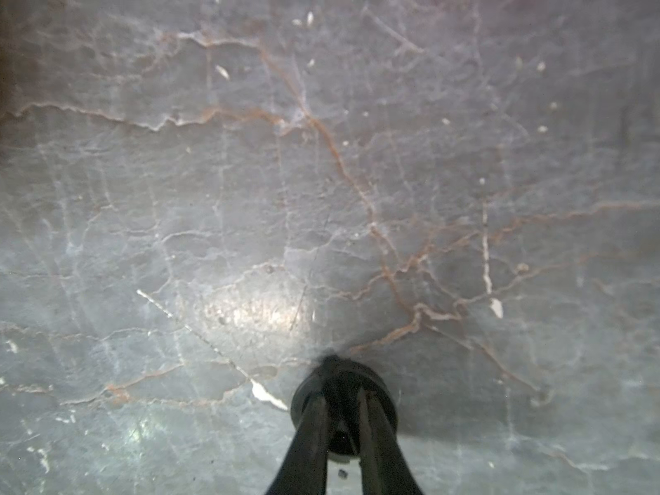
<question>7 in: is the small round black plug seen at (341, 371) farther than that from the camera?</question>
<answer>no</answer>
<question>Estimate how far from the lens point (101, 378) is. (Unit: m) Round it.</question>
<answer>0.12 m</answer>
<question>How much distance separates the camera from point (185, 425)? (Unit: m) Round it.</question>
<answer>0.11 m</answer>
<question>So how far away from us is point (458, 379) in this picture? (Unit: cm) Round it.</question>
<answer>9 cm</answer>
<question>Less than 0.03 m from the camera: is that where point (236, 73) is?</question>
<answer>no</answer>
